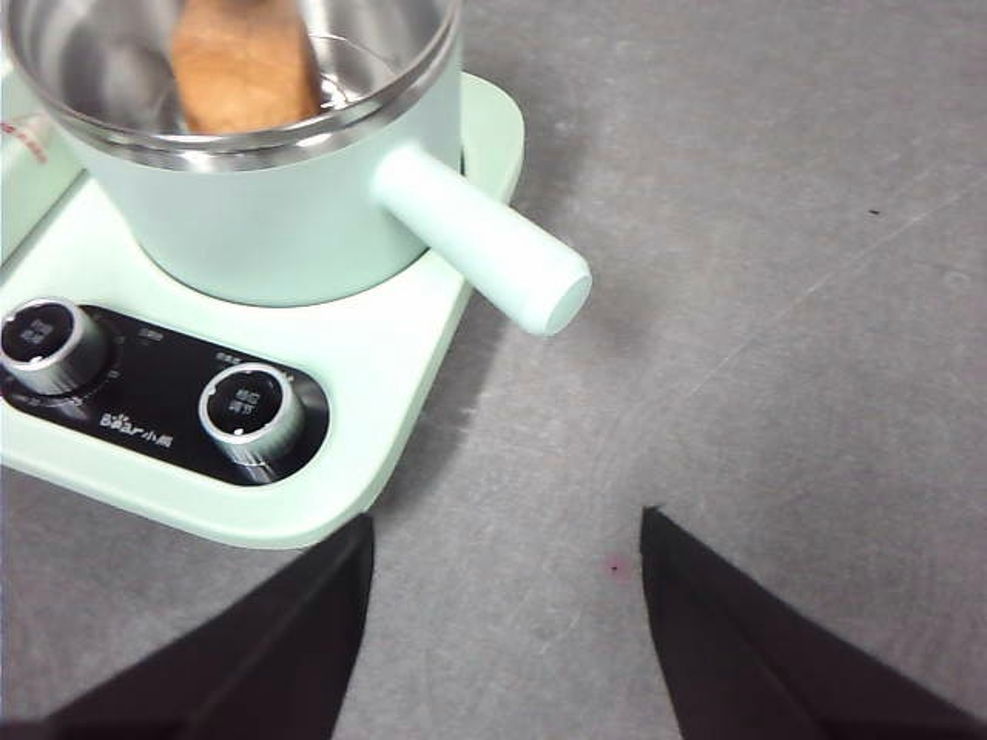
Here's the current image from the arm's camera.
From the camera's view, if the gripper moved a little rightward, would the space between it and the potato get smaller or larger?
Answer:
Larger.
With a gradient filter shading the lower part of the frame, which of the steamer or the potato receives heavier shading?
Answer:
The steamer.
A scanner reads this picture one horizontal line at a time, beginning with the top line. Which of the potato or the steamer does it reach first?
Answer:
The potato.
With sorted(objs, key=lambda o: -o.x), would the potato appear after or before a detection at the image's centre column?
Answer:
After.
